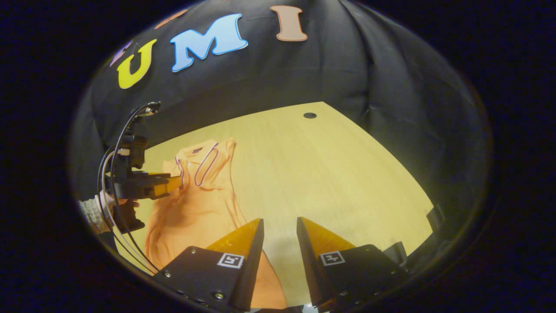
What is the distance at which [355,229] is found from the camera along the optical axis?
19.2 cm

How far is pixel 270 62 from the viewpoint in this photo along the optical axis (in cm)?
47.1

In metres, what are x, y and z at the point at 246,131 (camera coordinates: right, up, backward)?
(-0.126, 0.123, -0.513)

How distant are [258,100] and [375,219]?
66.9cm

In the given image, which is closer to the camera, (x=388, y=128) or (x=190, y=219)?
(x=190, y=219)

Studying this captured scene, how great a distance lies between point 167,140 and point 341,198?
89.5cm

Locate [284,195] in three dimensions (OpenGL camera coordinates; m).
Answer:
(0.012, -0.082, -0.277)

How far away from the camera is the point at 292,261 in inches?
6.72

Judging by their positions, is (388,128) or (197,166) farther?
(388,128)

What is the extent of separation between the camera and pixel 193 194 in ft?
0.981

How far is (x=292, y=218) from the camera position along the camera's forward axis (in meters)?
0.235

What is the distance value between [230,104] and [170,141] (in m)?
0.425

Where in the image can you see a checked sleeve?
(91,213)

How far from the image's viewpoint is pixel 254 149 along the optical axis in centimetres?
41.5

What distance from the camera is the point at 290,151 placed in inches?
15.14

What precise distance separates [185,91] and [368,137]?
2.559ft

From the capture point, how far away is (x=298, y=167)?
33.2 centimetres

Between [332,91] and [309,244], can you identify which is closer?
[309,244]
